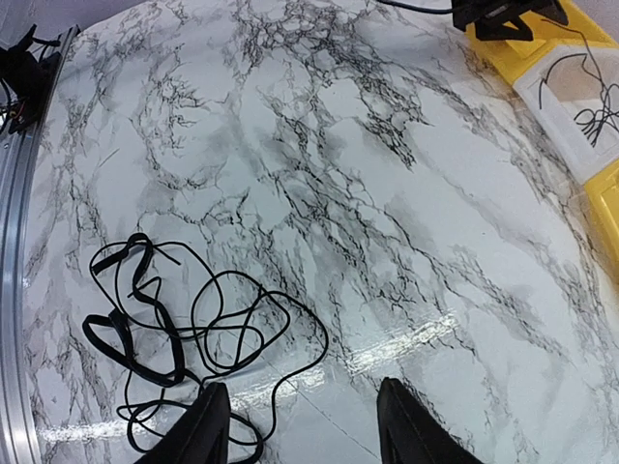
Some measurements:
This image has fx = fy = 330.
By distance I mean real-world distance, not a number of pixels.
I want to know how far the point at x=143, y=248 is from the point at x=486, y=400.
~281 mm
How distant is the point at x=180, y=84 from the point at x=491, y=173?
~334 mm
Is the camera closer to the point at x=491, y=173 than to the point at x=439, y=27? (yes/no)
yes
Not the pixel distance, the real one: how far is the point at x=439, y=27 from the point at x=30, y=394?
~602 mm
